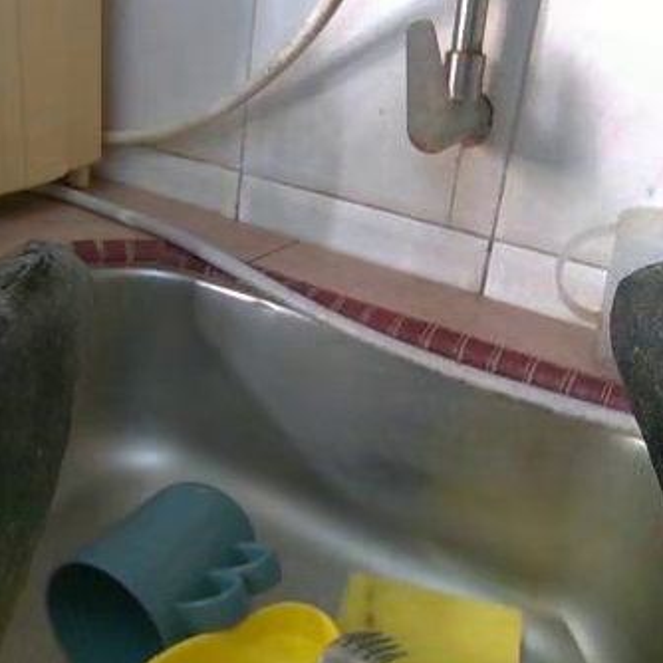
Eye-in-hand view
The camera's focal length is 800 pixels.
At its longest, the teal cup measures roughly 111 mm.
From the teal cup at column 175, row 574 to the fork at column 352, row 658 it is 90 mm.
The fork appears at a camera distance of 343 mm.
